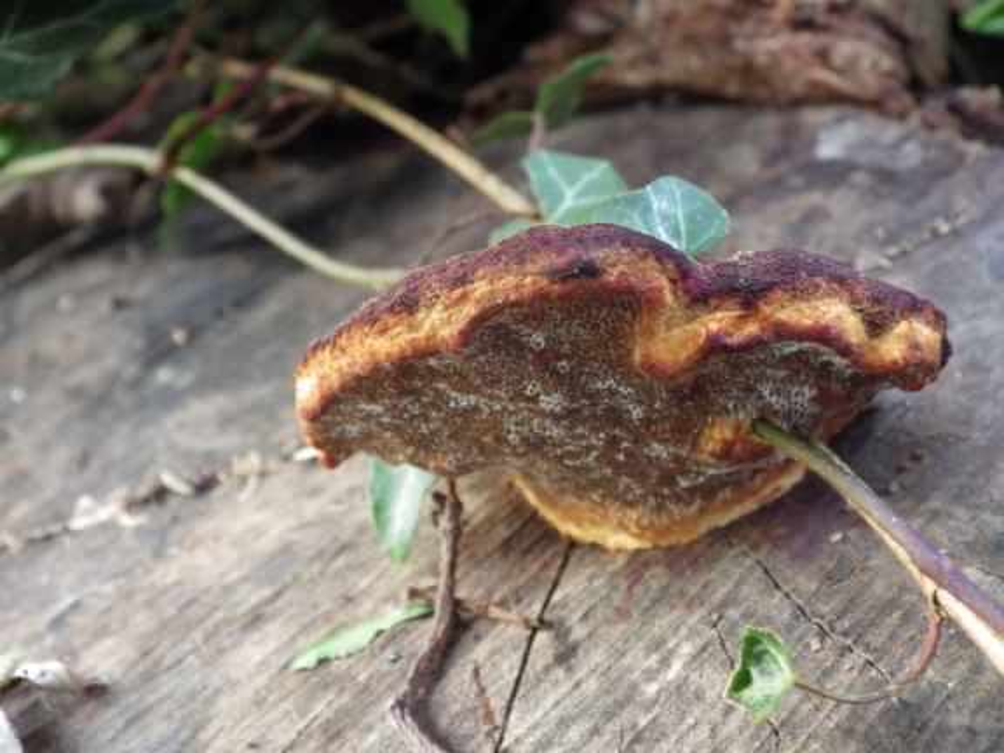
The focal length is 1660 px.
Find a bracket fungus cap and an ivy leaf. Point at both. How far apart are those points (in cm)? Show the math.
Bracket fungus cap: pixel (616, 372), depth ≈ 27.2 cm
Ivy leaf: pixel (668, 213), depth ≈ 30.7 cm
Difference in the image plane ≈ 3.2 cm
Depth difference = 30.7 − 27.2 = 3.5 cm
Straight-line distance = √(difference in the image plane² + depth difference²) = √(3.2² + 3.5²) = 4.7 cm
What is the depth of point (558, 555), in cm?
32.8
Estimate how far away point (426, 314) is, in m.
0.262
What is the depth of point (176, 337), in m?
0.459
